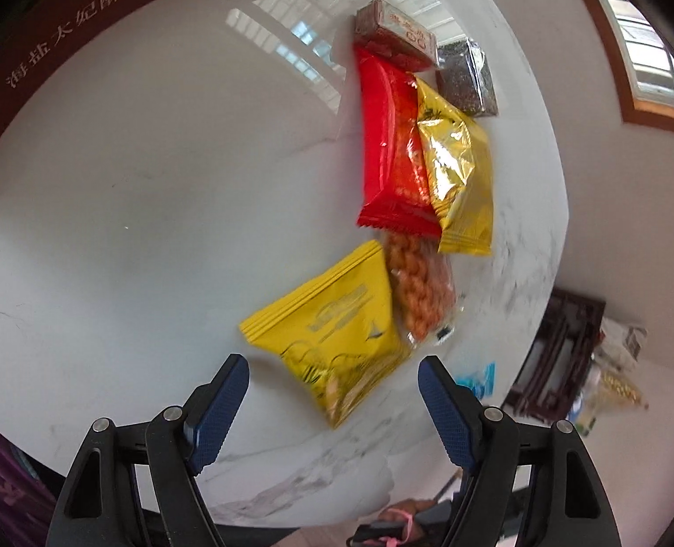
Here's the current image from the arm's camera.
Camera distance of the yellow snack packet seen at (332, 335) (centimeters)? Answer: 14.8 cm
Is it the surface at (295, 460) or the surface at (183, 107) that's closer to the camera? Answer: The surface at (183, 107)
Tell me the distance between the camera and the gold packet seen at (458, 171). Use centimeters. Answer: 14.9 cm
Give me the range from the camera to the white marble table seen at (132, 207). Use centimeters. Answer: 9.8 cm
